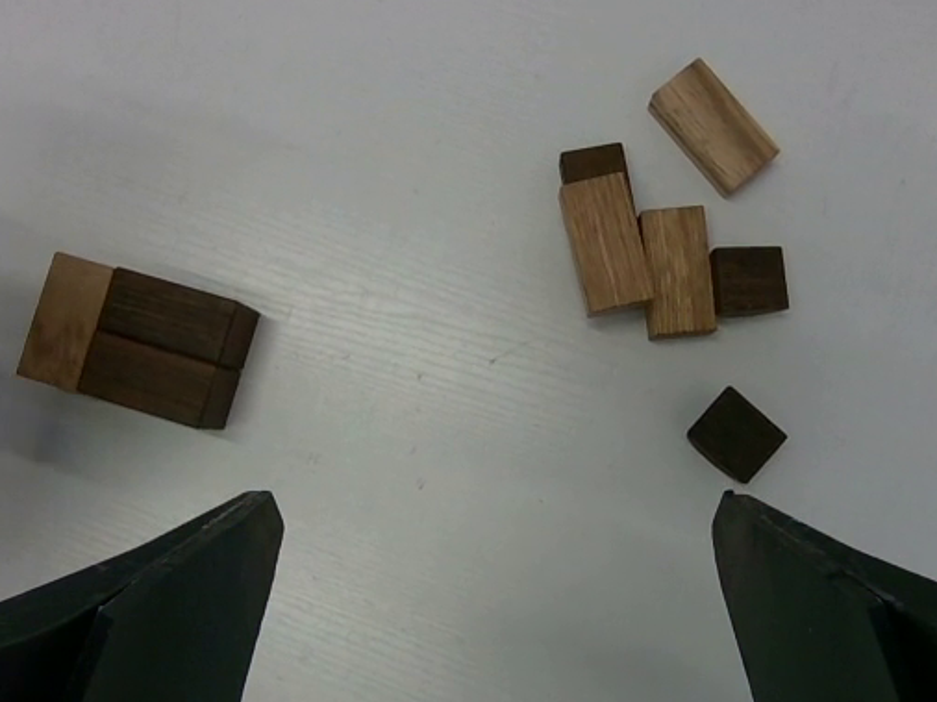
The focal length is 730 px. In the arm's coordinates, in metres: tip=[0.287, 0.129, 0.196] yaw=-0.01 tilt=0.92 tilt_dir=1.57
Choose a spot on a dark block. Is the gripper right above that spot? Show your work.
Dark block: at (730, 436)
Where the gripper would land: (507, 476)
Offset right in the image ≈ 0.101 m
Offset up in the image ≈ 0.018 m
Image right, in the arm's axes = (cos(yaw), sin(yaw)) = (cos(-0.01), sin(-0.01)) = (1.000, -0.010)
Image up, in the arm's axes = (-sin(yaw), cos(yaw)) = (0.010, 1.000)
Move = offset right × image right + offset up × image up = 0.101 × (1.000, -0.010) + 0.018 × (0.010, 1.000) = (0.101, 0.017) m
New position = tip + move = (0.287, 0.129) + (0.101, 0.017) = (0.388, 0.146) m
Distance to move = √(0.101² + 0.017²) = 0.102 m
Lined up (within 0.02 m)? 0.102 ≥ 0.02, so no
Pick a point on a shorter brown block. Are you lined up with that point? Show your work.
Shorter brown block: at (680, 308)
Where the gripper would land: (507, 476)
Offset right in the image ≈ 0.080 m
Offset up in the image ≈ 0.077 m
Image right, in the arm's axes = (cos(yaw), sin(yaw)) = (cos(-0.01), sin(-0.01)) = (1.000, -0.010)
Image up, in the arm's axes = (-sin(yaw), cos(yaw)) = (0.010, 1.000)
Move = offset right × image right + offset up × image up = 0.080 × (1.000, -0.010) + 0.077 × (0.010, 1.000) = (0.081, 0.076) m
New position = tip + move = (0.287, 0.129) + (0.081, 0.076) = (0.368, 0.205) m
Distance to move = √(0.081² + 0.076²) = 0.111 m
Lined up (within 0.02 m)? 0.111 ≥ 0.02, so no
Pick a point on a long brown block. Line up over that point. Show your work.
Long brown block: at (730, 149)
Where the gripper would land: (507, 476)
Offset right in the image ≈ 0.104 m
Offset up in the image ≈ 0.151 m
Image right, in the arm's axes = (cos(yaw), sin(yaw)) = (cos(-0.01), sin(-0.01)) = (1.000, -0.010)
Image up, in the arm's axes = (-sin(yaw), cos(yaw)) = (0.010, 1.000)
Move = offset right × image right + offset up × image up = 0.104 × (1.000, -0.010) + 0.151 × (0.010, 1.000) = (0.106, 0.150) m
New position = tip + move = (0.287, 0.129) + (0.106, 0.150) = (0.393, 0.279) m
Distance to move = √(0.106² + 0.150²) = 0.184 m
Lined up before the move (within 0.02 m)? 0.184 ≥ 0.02, so no
